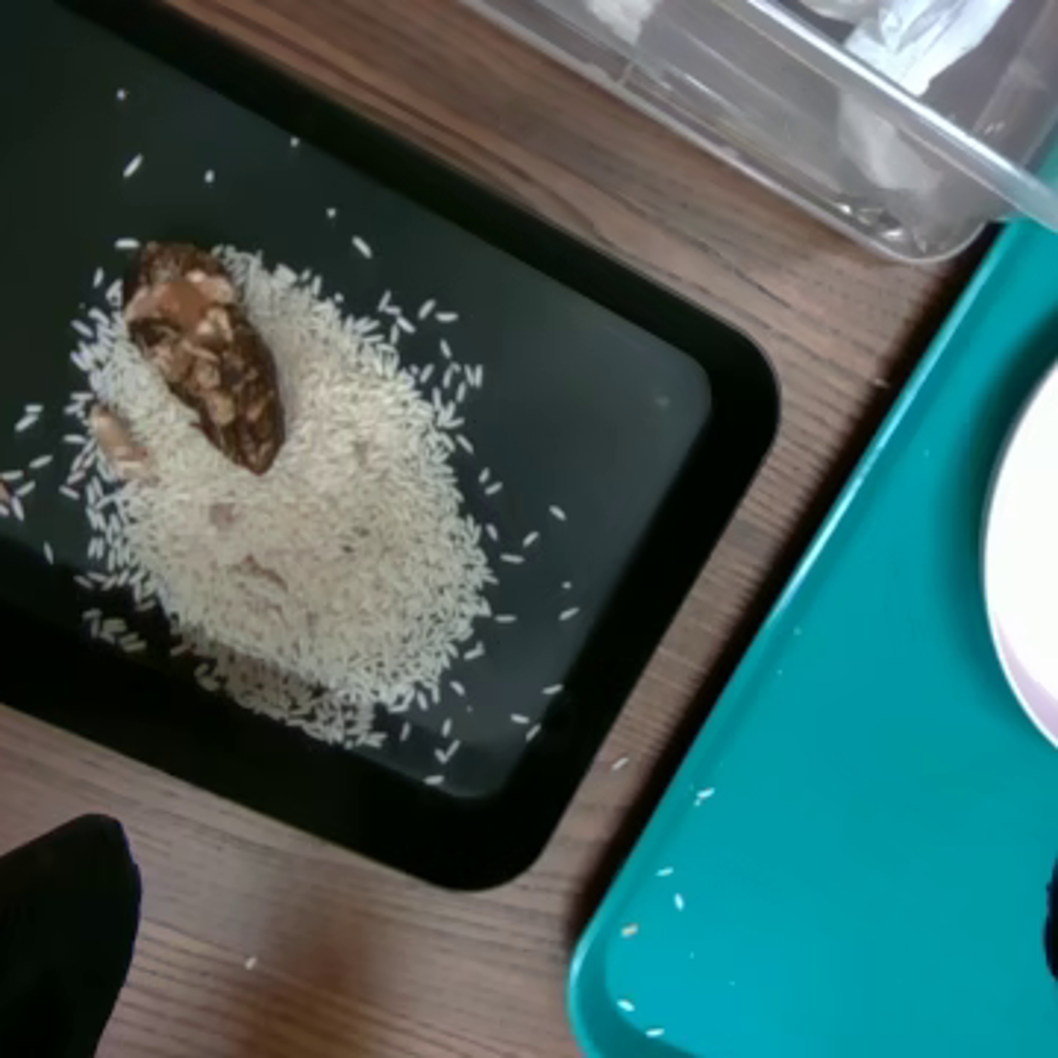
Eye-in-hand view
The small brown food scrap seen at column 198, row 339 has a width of three centimetres.
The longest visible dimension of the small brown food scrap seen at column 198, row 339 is seven centimetres.
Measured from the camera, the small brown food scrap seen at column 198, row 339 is twenty-six centimetres away.
